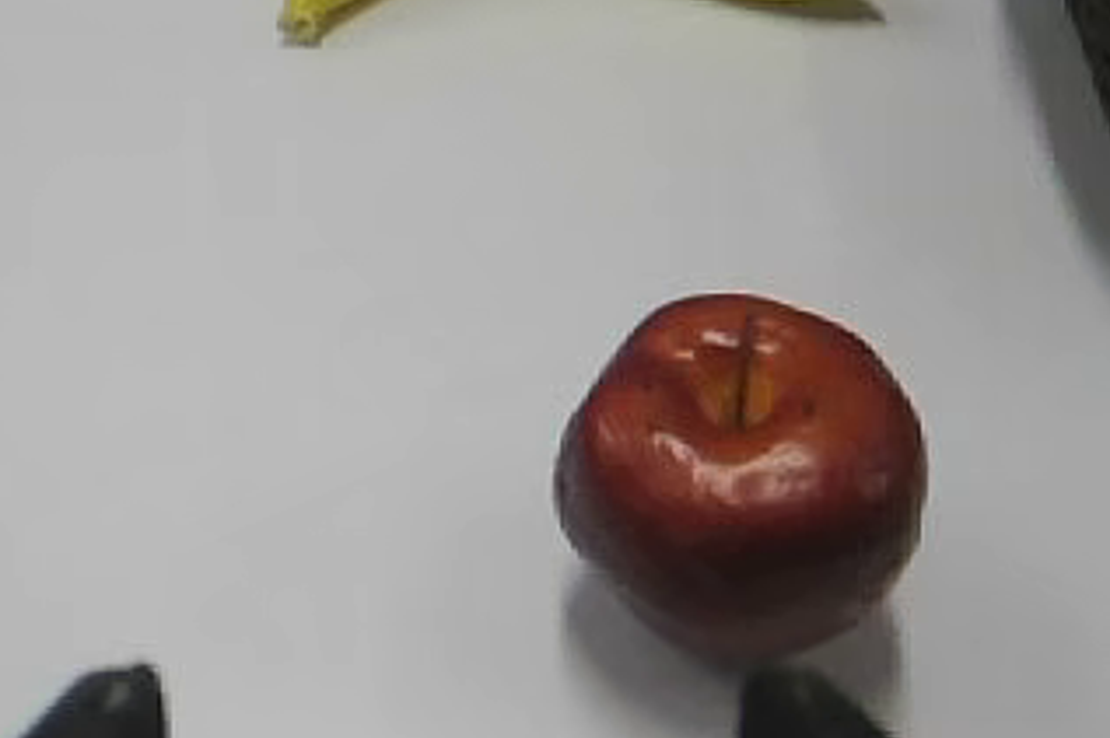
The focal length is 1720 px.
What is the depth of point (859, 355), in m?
0.350
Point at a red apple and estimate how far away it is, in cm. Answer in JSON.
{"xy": [740, 470], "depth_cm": 32.9}
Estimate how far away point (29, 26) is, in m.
0.525
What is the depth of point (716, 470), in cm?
33.0
